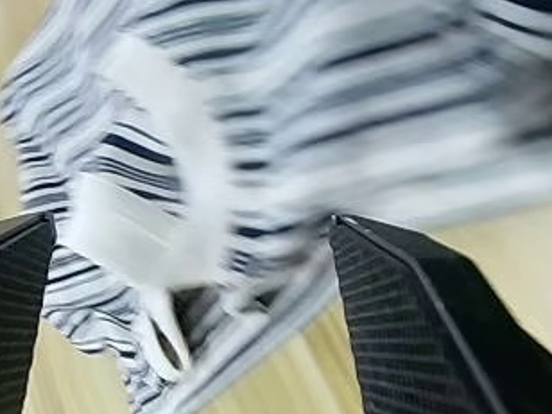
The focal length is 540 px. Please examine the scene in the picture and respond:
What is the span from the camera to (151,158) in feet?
0.627

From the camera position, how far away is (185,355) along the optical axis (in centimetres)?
21.3

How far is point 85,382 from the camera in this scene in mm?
321

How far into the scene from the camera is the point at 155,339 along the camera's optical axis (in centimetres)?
21.9

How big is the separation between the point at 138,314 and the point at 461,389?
18.9 cm

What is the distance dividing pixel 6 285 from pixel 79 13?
212 millimetres

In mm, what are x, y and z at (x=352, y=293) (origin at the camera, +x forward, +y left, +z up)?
(98, -13, -15)

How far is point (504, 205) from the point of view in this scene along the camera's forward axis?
0.127 m

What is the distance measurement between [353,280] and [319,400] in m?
0.098

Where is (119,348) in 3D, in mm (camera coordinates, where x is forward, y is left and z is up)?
(253, 75, -68)

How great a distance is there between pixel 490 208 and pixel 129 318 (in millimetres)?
166

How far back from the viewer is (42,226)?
0.092 meters

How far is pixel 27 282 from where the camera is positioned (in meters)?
0.087

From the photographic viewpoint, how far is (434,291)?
0.069m

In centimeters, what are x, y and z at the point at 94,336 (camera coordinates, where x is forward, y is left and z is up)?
(26.8, 9.3, -6.6)

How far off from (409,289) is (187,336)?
6.17 inches

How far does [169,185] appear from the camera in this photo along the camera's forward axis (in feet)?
0.621
